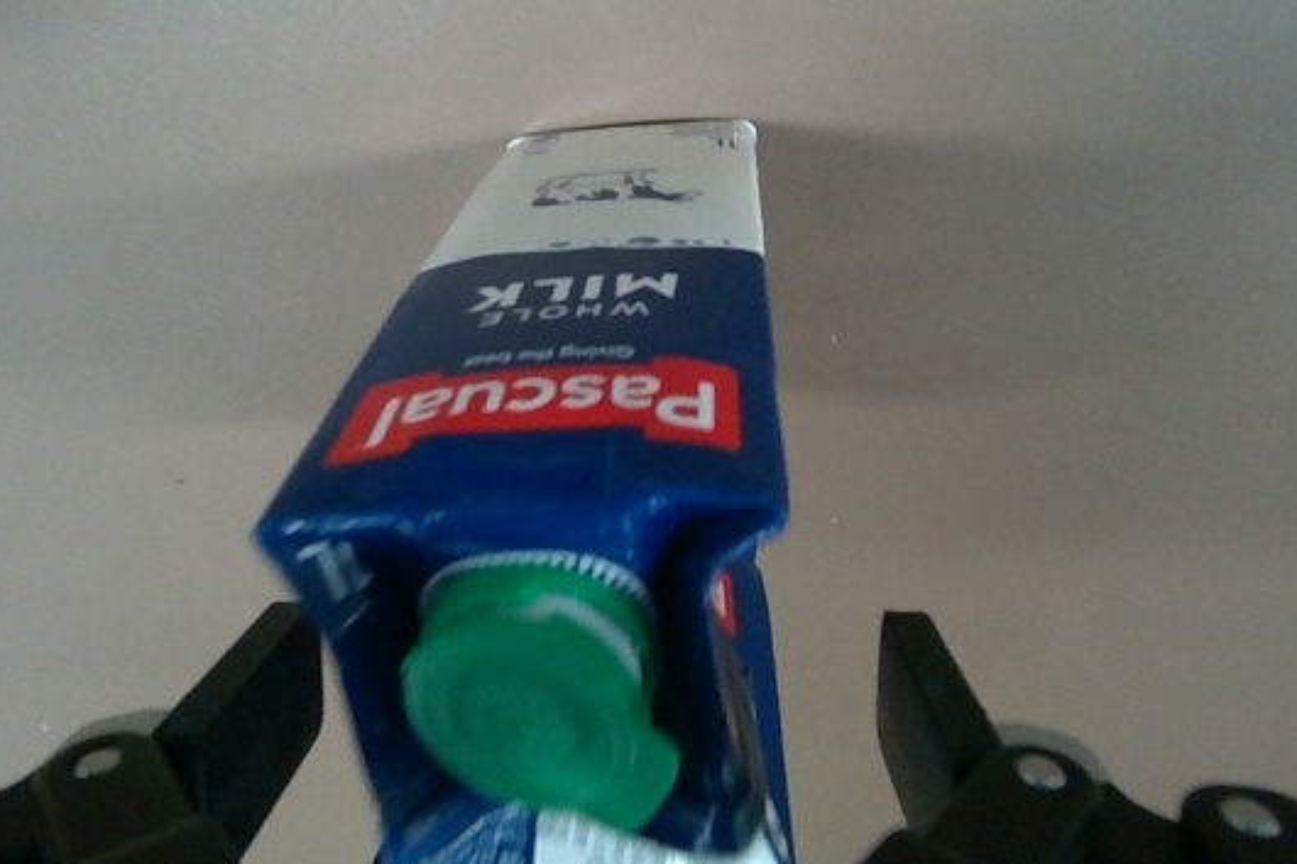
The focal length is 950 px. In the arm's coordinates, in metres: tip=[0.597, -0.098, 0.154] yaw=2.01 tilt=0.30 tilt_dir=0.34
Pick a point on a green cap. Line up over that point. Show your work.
Green cap: pixel (532, 671)
Where the gripper would land: (642, 318)
Offset right in the picture ≈ -0.003 m
Offset up in the picture ≈ 0.040 m, ignoring height (the point only appears below the landing spot because of the viewpoint)
Picture right, in the arm's axes = (cos(yaw), sin(yaw)) = (cos(2.01), sin(2.01)) = (-0.425, 0.905)
Picture up, in the arm's axes = (-sin(yaw), cos(yaw)) = (-0.905, -0.425)
Move = offset right × picture right + offset up × picture up = -0.003 × (-0.425, 0.905) + 0.040 × (-0.905, -0.425) = (-0.035, -0.020) m
Target = tip + move = (0.597, -0.098) + (-0.035, -0.020) = (0.562, -0.118) m
Distance to move = √((-0.035)² + (-0.020)²) = 0.040 m
Already lined up (within 0.02 m)? 0.040 ≥ 0.02, so no
